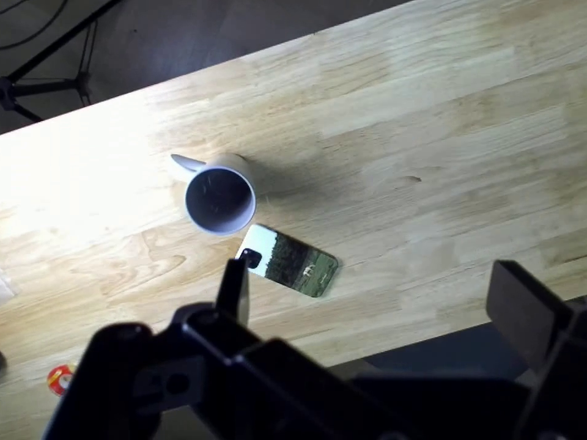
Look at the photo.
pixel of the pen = pen not found
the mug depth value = 25.2 in
